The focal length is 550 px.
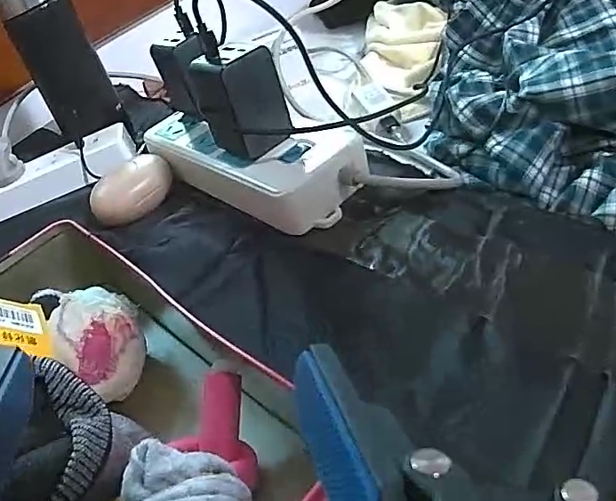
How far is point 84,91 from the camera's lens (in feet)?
1.542

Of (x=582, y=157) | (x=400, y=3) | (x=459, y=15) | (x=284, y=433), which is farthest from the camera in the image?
(x=400, y=3)

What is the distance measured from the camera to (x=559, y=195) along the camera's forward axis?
12.76 inches

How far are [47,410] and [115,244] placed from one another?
23.2 cm

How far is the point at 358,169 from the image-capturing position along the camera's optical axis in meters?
0.350

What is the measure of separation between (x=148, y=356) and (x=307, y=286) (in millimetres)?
96

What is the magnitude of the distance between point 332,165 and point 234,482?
0.223 m

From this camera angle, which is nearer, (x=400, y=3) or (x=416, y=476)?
(x=416, y=476)

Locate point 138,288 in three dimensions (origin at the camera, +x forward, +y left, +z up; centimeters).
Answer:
(28.0, 8.9, -2.1)

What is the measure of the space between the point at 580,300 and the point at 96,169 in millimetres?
401

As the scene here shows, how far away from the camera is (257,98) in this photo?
333mm

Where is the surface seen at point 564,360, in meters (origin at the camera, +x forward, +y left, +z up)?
(0.225, -0.119, -0.050)

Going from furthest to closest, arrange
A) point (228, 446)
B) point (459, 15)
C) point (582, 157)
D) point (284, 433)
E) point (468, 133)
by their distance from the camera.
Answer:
point (459, 15), point (468, 133), point (582, 157), point (284, 433), point (228, 446)

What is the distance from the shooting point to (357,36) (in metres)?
0.642

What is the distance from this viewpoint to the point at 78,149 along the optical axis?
0.465 meters

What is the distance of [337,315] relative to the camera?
283 mm

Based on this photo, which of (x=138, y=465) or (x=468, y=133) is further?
(x=468, y=133)

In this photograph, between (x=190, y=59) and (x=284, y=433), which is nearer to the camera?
(x=284, y=433)

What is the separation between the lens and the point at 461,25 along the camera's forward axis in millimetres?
457

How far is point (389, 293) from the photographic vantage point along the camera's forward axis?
0.286 meters

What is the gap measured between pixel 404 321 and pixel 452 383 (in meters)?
0.045

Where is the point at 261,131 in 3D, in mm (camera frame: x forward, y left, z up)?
(337, 28, 74)

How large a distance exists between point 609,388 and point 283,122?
0.830ft
